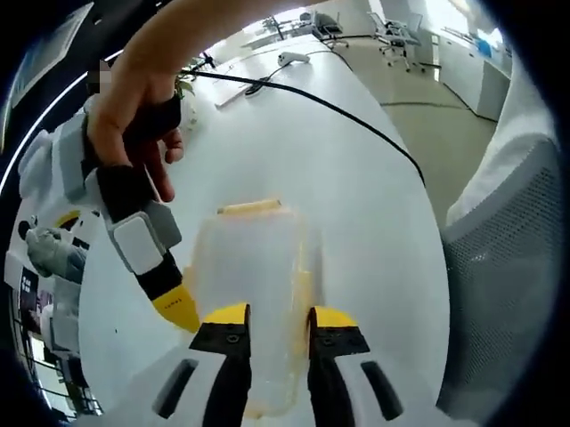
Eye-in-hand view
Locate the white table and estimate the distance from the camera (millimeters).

(356, 205), 211 mm

